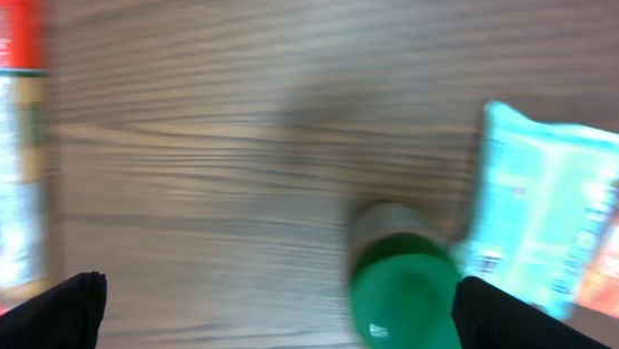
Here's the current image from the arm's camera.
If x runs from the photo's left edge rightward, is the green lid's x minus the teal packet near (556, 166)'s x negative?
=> yes
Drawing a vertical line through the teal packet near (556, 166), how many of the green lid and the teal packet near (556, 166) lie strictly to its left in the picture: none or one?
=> one
